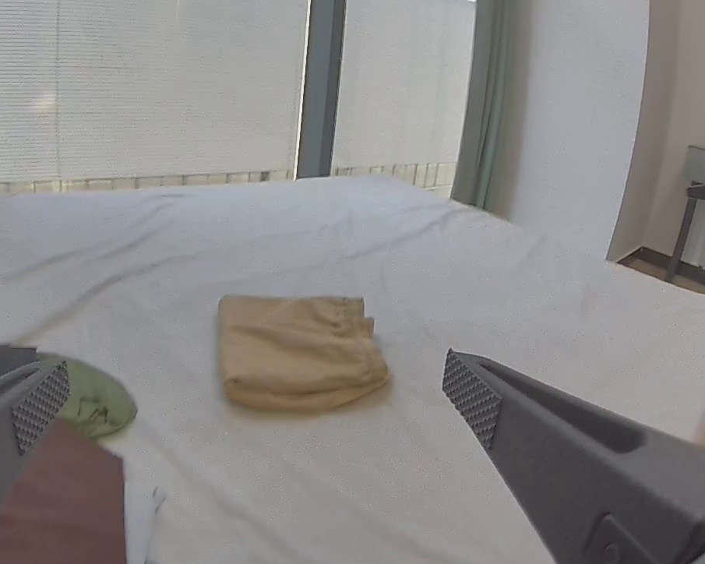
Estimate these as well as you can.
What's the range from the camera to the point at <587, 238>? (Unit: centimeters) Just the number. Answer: 198.3
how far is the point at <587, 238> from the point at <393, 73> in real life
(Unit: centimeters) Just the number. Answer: 127.3
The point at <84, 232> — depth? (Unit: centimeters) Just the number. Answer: 82.6
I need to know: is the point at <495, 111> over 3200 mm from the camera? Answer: no
